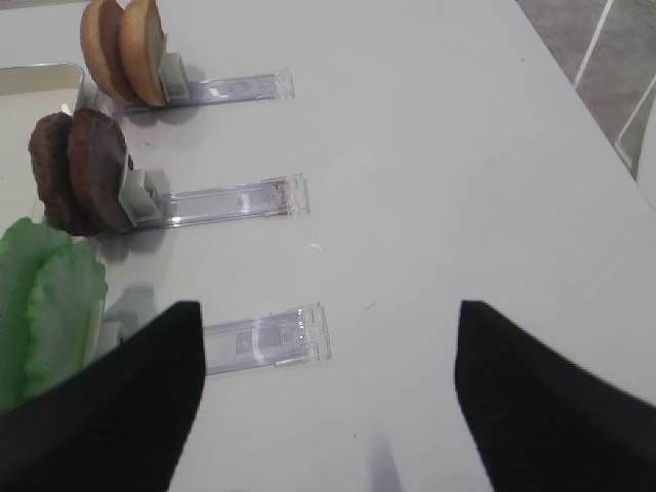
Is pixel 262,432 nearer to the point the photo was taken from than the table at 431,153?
Yes
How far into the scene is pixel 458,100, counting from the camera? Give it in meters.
Depth: 0.477 meters.
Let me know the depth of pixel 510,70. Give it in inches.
The depth is 19.9 inches.
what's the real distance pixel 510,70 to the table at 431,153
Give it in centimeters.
It's about 15.0 centimeters.
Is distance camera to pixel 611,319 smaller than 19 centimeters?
No
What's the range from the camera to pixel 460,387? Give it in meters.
It's about 0.118 meters away.
